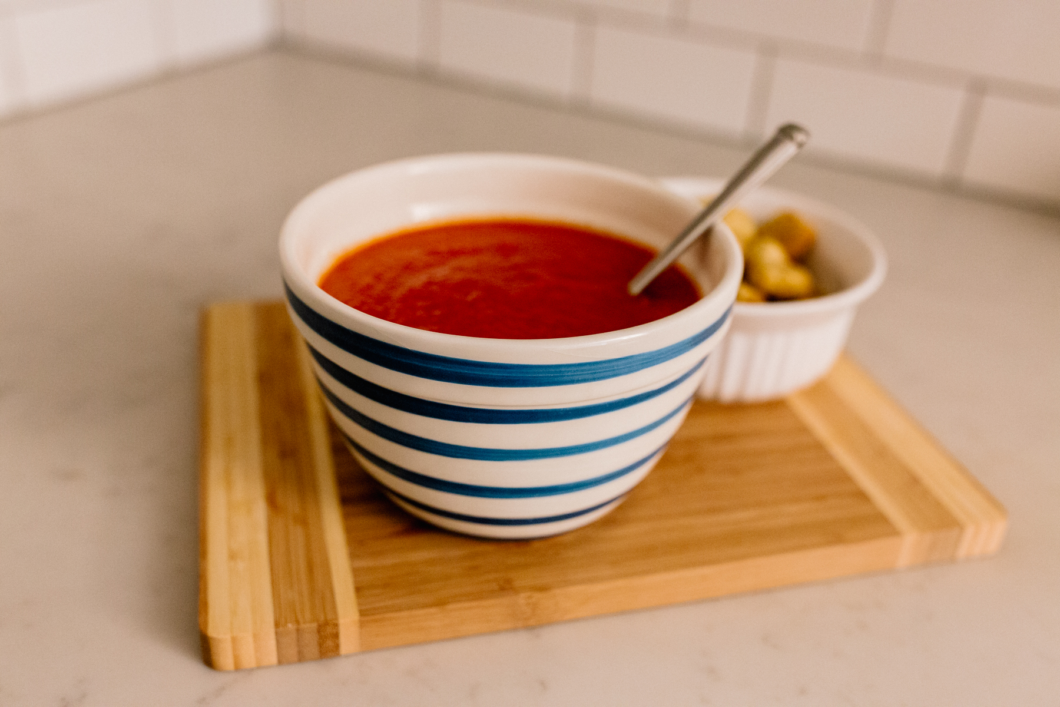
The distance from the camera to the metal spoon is 0.492 metres.
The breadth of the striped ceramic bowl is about 0.130 metres.
